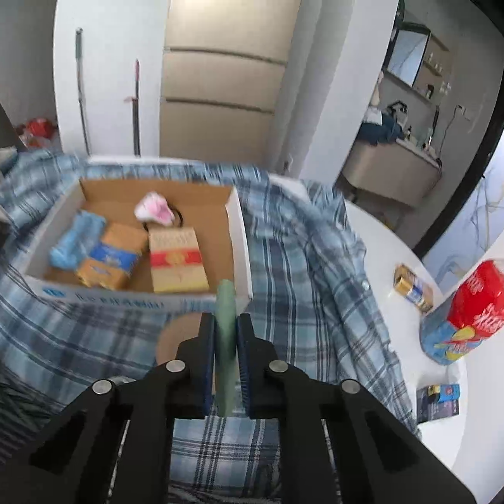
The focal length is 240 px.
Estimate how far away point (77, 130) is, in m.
1.335
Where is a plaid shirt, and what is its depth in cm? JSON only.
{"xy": [300, 271], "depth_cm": 29.4}
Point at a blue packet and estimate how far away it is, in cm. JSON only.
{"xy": [77, 240], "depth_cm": 24.0}
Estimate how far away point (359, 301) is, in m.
0.239
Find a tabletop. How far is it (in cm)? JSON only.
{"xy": [385, 240], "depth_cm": 39.2}
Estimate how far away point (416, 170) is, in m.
1.071
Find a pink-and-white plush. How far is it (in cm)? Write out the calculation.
Pixel: (155, 207)
Edges: (136, 204), (172, 211)
Size in pixels = sqrt((172 - 136)^2 + (211 - 204)^2) = 37 px
Physical size ≈ 4.9 cm
Depth = focal length * physical size / size in pixels = 240 * 4.9 / 37 = 31.8 cm
